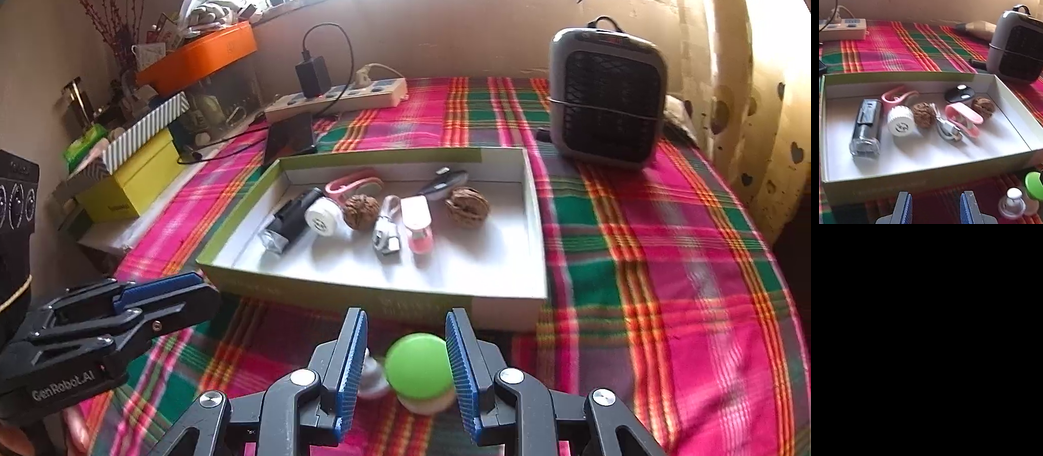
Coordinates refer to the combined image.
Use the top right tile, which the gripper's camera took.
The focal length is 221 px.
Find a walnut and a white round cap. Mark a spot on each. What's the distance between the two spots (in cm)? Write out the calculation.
Walnut: pixel (924, 113), depth ≈ 23.0 cm
White round cap: pixel (901, 125), depth ≈ 21.7 cm
Gap across the image ≈ 2.6 cm
Depth gap = 23.0 - 21.7 = 1.3 cm
Total distance = √(gap across the image² + depth gap²) = √(2.6² + 1.3²) = 2.9 cm
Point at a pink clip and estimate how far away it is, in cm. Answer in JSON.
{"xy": [894, 96], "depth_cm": 25.2}
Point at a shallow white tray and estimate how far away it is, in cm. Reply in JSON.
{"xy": [1021, 128], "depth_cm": 27.6}
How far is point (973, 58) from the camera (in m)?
0.438
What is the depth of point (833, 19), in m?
0.362
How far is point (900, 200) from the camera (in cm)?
11.0
